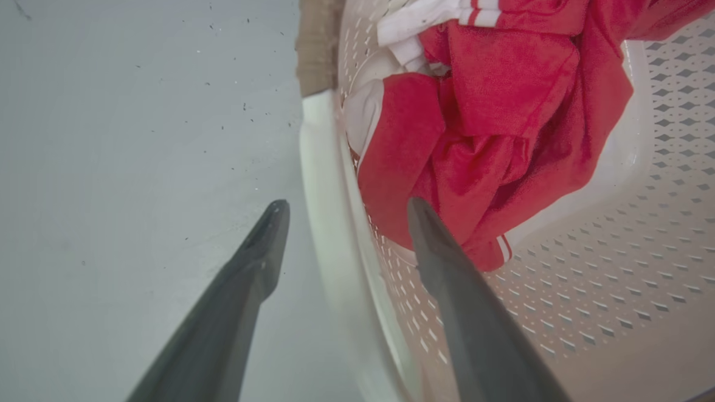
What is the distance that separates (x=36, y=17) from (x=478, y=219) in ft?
1.214

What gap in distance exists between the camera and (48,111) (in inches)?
8.89

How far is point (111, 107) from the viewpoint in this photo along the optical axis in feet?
0.751

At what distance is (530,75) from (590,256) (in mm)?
167

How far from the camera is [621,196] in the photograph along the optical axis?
10.70 inches

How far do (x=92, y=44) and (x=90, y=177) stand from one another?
0.107 m

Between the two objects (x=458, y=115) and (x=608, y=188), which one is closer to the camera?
(x=458, y=115)

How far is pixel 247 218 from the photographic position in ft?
0.843

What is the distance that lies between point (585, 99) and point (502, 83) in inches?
2.17

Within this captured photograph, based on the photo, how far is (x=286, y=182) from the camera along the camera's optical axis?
0.827 feet

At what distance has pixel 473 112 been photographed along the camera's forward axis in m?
0.181

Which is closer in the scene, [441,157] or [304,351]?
[441,157]

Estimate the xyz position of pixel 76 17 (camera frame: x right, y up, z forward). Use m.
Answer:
(-0.216, 0.141, 0.211)

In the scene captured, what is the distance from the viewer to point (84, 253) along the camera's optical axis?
0.834 feet

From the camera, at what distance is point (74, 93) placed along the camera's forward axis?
224 millimetres

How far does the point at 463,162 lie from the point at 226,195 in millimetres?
190

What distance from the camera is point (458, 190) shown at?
197mm

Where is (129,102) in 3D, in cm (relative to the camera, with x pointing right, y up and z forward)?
(-18.2, 7.8, 22.9)

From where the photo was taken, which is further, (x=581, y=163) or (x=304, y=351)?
(x=304, y=351)

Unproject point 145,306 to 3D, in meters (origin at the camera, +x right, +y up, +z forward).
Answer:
(-0.192, -0.096, 0.268)

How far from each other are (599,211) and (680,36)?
15.3 centimetres
